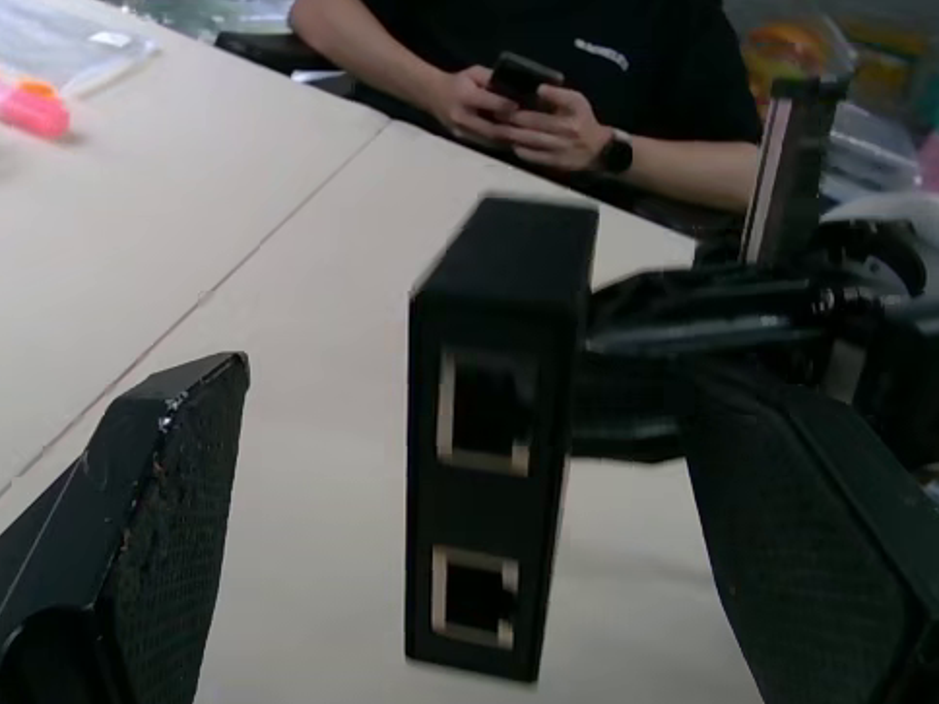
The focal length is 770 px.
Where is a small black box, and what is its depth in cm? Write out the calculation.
Location: (497, 313)
Edge pixels: (410, 425), (569, 446)
Span in the image = √((569 − 410)² + (446 − 425)²) = 160 px
Physical span ≈ 2.0 cm
Depth = focal length × physical span / span in the image = 770 × 2.0 / 160 = 9.6 cm
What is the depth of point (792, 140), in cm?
15.6
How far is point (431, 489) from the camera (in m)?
0.102
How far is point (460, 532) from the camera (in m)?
0.103
